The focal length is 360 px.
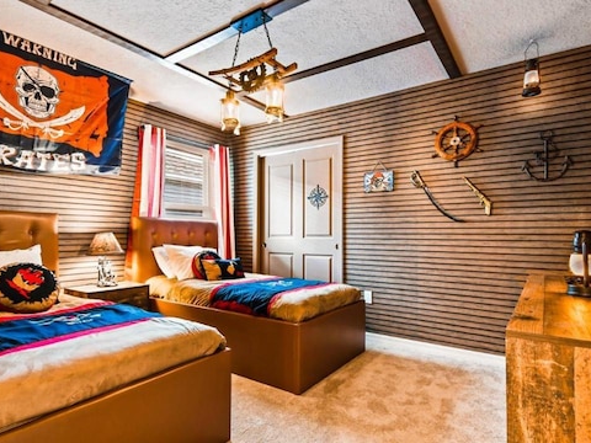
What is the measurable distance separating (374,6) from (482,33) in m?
0.96

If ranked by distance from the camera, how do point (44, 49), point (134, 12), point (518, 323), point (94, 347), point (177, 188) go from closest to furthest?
point (518, 323), point (94, 347), point (134, 12), point (44, 49), point (177, 188)

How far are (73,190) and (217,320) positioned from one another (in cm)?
187

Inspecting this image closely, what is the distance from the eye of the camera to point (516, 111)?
322 centimetres

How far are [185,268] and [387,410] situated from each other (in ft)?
7.50

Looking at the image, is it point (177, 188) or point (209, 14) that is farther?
point (177, 188)

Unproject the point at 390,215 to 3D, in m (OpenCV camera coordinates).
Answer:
(1.03, -0.06, 3.88)

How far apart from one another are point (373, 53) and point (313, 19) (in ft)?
2.32

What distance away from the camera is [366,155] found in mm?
4053

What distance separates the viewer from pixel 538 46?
2963mm

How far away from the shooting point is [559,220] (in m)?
3.03

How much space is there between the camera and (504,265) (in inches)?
128

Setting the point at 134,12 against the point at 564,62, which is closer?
the point at 134,12

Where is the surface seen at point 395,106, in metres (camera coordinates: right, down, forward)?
(1.08, -1.24, 3.87)

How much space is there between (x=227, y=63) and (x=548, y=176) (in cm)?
297

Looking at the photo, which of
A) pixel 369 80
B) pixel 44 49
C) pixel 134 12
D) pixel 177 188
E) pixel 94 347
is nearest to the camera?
pixel 94 347

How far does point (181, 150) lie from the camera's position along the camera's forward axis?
14.8 feet

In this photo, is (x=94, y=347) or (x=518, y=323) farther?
(x=94, y=347)

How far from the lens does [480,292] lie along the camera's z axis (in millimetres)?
3363

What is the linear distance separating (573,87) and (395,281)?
7.51 ft

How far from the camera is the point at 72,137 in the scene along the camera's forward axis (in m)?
3.13

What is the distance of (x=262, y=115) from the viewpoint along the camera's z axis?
4.54 meters

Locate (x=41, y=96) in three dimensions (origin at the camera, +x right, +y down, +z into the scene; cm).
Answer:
(-210, -103, 288)
